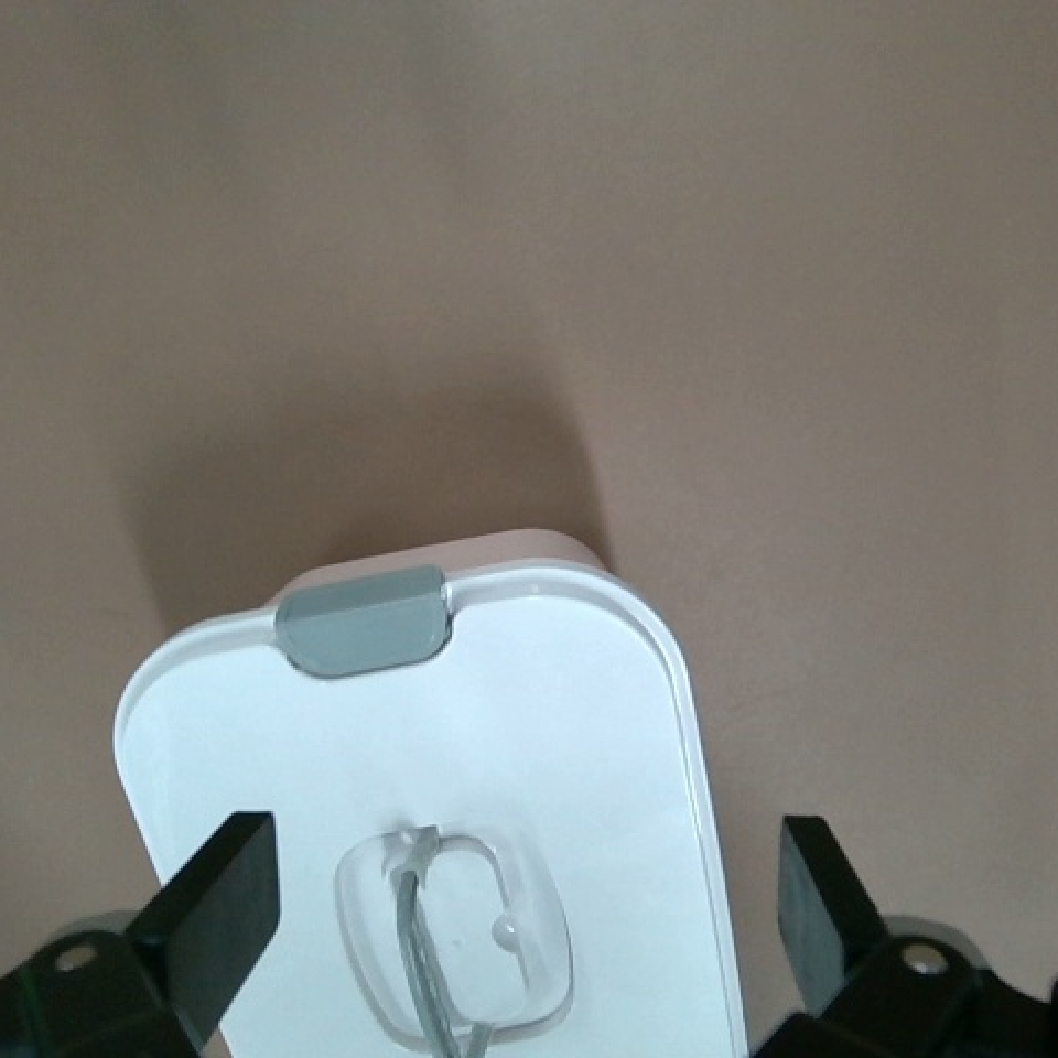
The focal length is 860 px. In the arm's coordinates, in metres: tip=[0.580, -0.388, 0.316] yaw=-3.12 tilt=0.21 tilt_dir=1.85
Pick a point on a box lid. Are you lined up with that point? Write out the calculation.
Box lid: pixel (499, 776)
Spot straight below the gripper: (529, 573)
Error right in the picture ≈ -0.015 m
Error up in the picture ≈ -0.087 m
Picture right, in the arm's axes = (cos(yaw), sin(yaw)) = (cos(-3.12), sin(-3.12)) = (-1.000, -0.022)
Picture up, in the arm's axes = (-sin(yaw), cos(yaw)) = (0.022, -1.000)
Move = error right * picture right + error up * picture up = -0.015 * (-1.000, -0.022) + (-0.087) * (0.022, -1.000) = (0.013, 0.087) m
Target = tip + move = (0.580, -0.388) + (0.013, 0.087) = (0.593, -0.301) m
Distance to move = sqrt(0.013^2 + 0.087^2) = 0.088 m
Lined up (within 0.02 m)? 0.088 >= 0.02, so no
